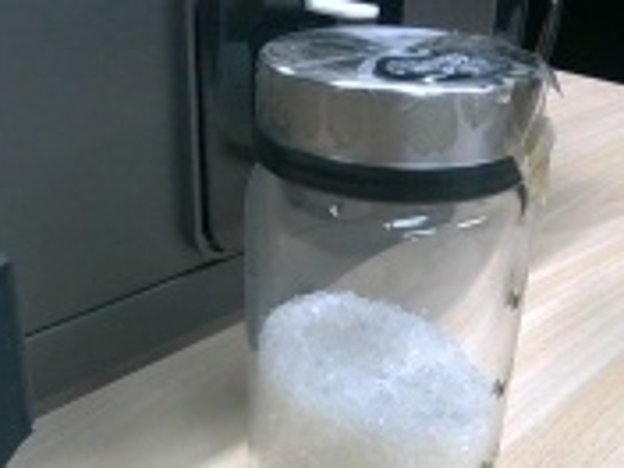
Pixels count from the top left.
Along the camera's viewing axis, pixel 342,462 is 0.157 meters out.
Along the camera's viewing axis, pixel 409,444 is 0.154 meters out.
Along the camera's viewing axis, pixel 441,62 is 0.147 meters out.
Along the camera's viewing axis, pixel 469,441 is 0.160 meters out.
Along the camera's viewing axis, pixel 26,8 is 0.162 meters out.
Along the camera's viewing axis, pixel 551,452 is 0.204 meters out.
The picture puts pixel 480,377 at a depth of 0.155 meters.
